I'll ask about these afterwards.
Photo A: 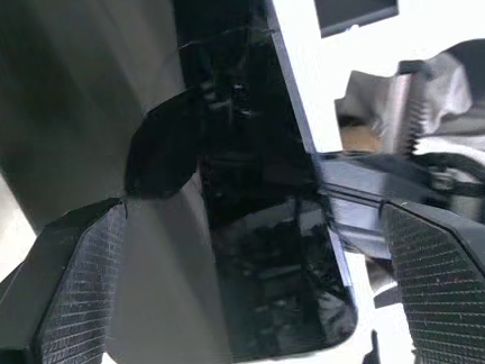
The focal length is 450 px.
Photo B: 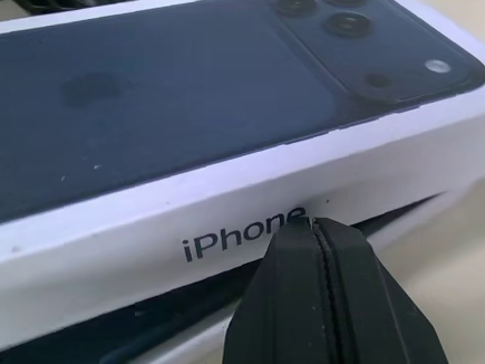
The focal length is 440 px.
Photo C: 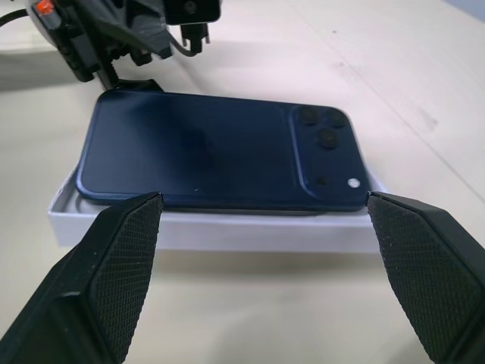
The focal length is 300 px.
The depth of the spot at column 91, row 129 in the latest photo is 143 mm.
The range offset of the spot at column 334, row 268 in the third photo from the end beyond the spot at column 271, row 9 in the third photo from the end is 28 mm.
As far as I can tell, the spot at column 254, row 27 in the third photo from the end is 101 mm from the camera.
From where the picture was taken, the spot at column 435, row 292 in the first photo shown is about 83 mm away.
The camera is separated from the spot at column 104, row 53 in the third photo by 175 mm.
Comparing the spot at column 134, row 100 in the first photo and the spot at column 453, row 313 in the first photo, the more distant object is the spot at column 134, row 100 in the first photo.
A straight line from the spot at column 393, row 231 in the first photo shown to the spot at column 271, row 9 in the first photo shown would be 58 mm long.
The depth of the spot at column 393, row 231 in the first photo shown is 102 mm.
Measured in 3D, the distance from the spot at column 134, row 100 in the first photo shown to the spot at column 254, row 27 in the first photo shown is 35 mm.
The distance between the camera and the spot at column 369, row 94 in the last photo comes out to 323 mm.
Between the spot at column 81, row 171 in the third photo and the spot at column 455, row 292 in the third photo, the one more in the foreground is the spot at column 455, row 292 in the third photo.
